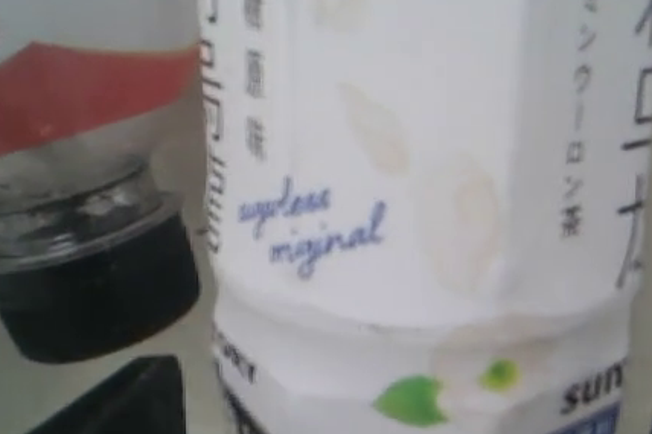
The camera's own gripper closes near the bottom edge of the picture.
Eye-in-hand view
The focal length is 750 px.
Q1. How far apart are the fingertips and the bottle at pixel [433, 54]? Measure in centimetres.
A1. 7.2

